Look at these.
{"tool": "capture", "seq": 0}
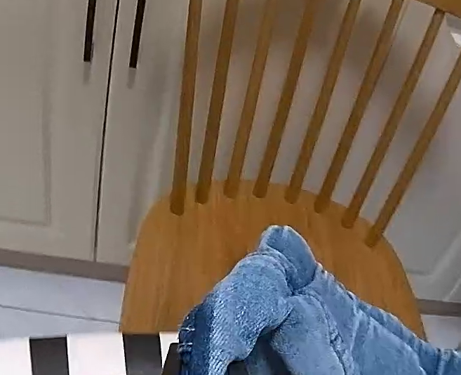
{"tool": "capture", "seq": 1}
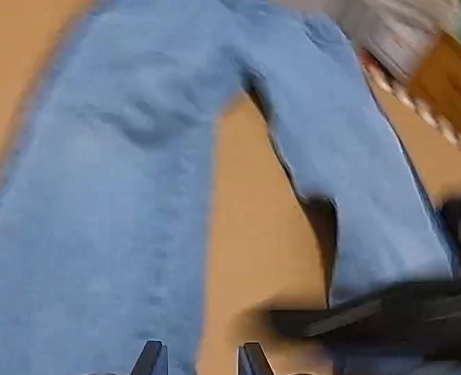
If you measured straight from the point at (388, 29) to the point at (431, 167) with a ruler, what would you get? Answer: 44.6 inches
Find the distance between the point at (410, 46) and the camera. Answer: 53.5 inches
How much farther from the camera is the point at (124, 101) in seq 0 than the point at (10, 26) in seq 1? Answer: 14.9 inches
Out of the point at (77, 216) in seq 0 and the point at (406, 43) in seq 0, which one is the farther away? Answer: the point at (77, 216) in seq 0
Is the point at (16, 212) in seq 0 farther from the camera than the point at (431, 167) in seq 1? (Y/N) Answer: Y
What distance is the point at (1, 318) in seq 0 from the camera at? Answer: 39.4 inches
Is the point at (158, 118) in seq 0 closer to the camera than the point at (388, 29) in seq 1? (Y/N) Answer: Y
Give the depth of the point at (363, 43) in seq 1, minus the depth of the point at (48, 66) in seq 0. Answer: 31.0 inches
